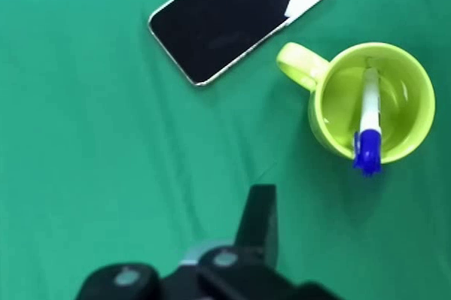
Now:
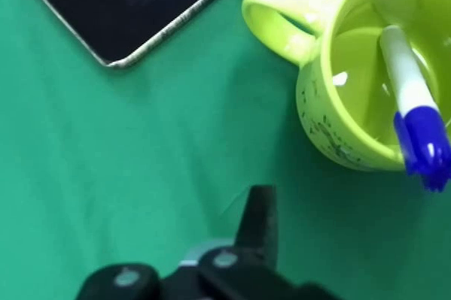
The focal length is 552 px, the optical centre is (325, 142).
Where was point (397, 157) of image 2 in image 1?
[352, 158]
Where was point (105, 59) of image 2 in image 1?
[194, 81]
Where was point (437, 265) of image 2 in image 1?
[390, 221]
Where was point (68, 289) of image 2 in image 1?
[166, 216]
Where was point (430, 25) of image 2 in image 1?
[391, 73]
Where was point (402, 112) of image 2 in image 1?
[360, 131]
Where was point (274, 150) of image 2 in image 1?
[292, 141]
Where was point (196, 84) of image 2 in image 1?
[247, 98]
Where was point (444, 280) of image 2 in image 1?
[395, 231]
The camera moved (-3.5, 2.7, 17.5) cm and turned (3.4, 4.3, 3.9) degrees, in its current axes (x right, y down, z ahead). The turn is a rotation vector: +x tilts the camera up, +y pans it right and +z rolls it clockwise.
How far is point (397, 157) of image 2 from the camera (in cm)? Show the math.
Match in image 1: (352, 158)
Lens distortion: small
With the camera's turn undone = (352, 158) rotated by (-3.4, -4.3, -3.9) degrees = (313, 190)
Parallax in x = 313 − 397 = -84 px
Pixels from centre = 313 − 325 = -12 px
Depth = (focal length × move right − pixels from centre × move ahead) ÷ parallax = (552 × (-3.5) − (-12) × 17.5) ÷ (-84) = (-1932 − (-210)) ÷ (-84) = -1722 ÷ (-84) = 20.5 cm
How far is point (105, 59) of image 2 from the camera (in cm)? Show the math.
Match in image 1: (194, 81)
Lens distortion: small
With the camera's turn undone = (194, 81) rotated by (-3.4, -4.3, -3.9) degrees = (147, 124)
Parallax in y = 124 − 59 = 65 px
Pixels from centre = 124 − 142 = -18 px
Depth = (focal length × move down − pixels from centre × move ahead) ÷ parallax = (552 × 2.7 − (-18) × 17.5) ÷ 65 = (1490.4 − (-315)) ÷ 65 = 1805.4 ÷ 65 = 27.8 cm
